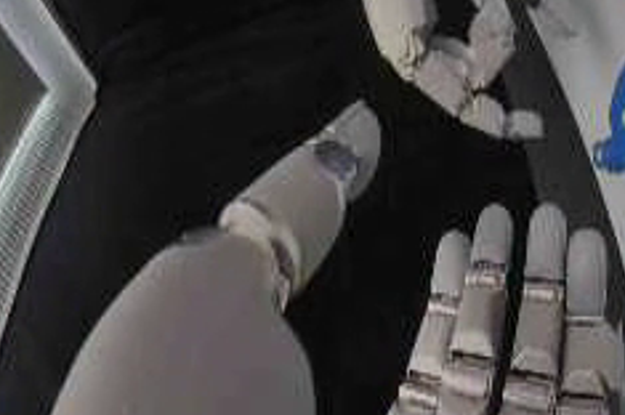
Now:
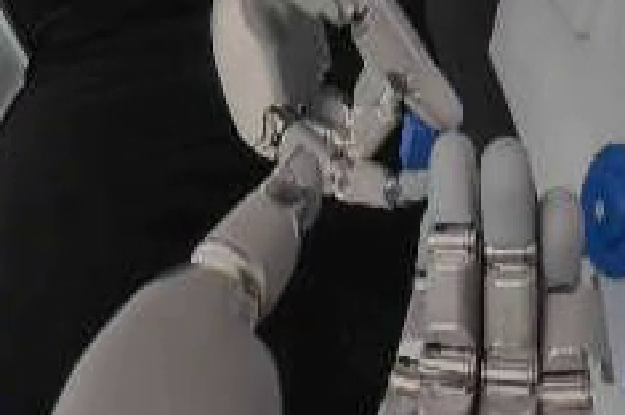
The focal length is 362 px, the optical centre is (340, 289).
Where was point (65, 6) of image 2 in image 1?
[125, 31]
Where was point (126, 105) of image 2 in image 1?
[193, 113]
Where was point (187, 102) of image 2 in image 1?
[252, 103]
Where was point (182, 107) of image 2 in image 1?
[247, 109]
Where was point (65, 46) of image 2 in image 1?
[129, 68]
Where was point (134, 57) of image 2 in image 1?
[196, 69]
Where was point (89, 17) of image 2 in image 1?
[149, 38]
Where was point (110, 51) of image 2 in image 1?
[173, 67]
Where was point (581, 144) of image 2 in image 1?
[607, 69]
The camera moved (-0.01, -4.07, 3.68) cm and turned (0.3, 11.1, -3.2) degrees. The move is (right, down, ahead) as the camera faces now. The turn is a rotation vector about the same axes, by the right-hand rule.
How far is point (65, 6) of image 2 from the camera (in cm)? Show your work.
Match in image 1: (125, 31)
Lens distortion: too large to triangulate
Depth by eye ~ 113.1 cm
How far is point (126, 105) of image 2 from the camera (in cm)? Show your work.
Match in image 1: (193, 113)
Lens distortion: too large to triangulate
Depth by eye ~ 102.5 cm
